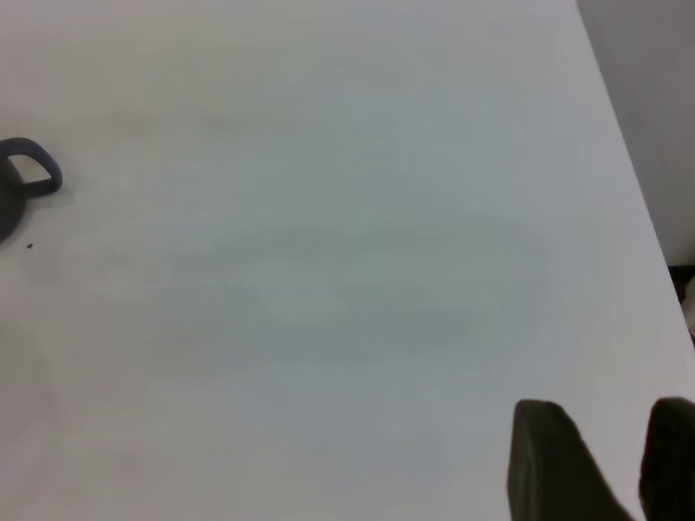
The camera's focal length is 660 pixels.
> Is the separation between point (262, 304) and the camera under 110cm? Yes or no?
yes
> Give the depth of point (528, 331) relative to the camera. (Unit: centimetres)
53.1cm
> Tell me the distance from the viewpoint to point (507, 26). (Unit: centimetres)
72.0cm
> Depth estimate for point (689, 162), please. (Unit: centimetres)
117.9cm
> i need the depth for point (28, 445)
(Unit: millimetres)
466mm
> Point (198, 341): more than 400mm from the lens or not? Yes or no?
yes
